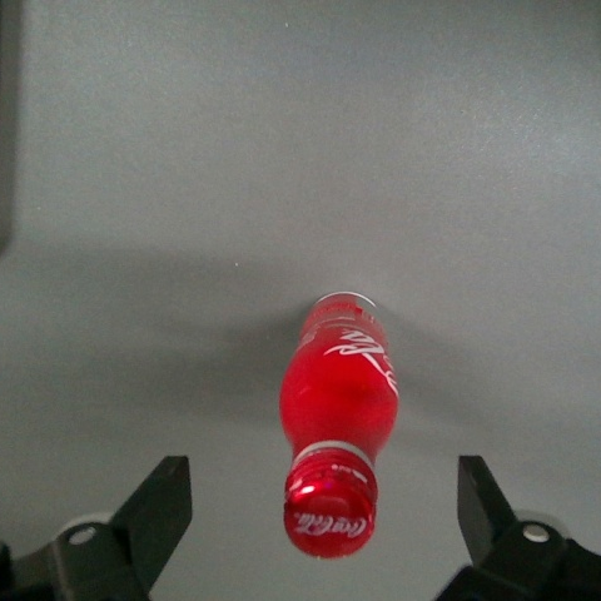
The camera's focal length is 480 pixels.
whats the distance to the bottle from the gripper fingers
23 mm
